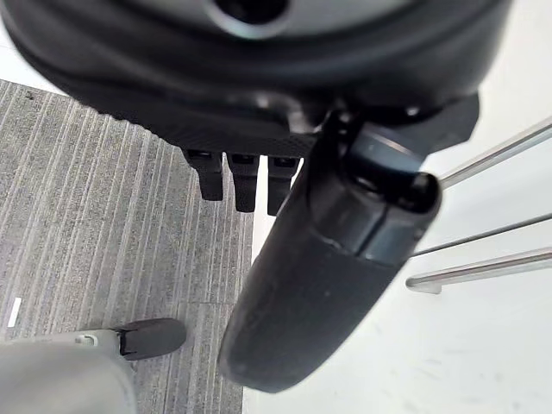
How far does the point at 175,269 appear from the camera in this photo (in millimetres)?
579

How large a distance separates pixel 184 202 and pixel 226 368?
61.3 cm

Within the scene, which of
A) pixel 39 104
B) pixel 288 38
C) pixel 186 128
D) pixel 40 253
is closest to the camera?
pixel 288 38

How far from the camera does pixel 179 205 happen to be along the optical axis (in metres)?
0.635

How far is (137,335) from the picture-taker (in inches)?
19.69

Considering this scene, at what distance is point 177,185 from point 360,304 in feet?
2.181

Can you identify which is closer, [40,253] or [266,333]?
[266,333]

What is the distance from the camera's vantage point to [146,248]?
57.3 centimetres

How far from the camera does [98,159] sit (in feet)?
1.974

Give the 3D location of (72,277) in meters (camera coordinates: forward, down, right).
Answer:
(0.508, 0.116, -0.418)

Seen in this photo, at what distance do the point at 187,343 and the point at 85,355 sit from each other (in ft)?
1.128

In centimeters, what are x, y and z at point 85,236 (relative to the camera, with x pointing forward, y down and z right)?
(54.2, 4.0, -41.8)

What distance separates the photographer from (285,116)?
5.5 centimetres

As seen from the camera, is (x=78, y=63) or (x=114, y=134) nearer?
(x=78, y=63)

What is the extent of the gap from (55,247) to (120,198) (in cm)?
15.1

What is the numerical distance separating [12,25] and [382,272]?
0.081 meters

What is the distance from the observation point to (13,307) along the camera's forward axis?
463 millimetres

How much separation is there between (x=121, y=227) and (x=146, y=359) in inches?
10.84

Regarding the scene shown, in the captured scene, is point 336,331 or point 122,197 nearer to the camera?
point 336,331

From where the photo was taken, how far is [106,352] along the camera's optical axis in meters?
0.249

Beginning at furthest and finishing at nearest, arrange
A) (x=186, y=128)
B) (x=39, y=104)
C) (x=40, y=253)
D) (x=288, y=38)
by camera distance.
(x=39, y=104) > (x=40, y=253) > (x=186, y=128) > (x=288, y=38)

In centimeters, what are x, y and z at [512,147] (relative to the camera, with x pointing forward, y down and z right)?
(12.7, -3.4, 11.0)

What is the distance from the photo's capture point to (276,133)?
61 mm
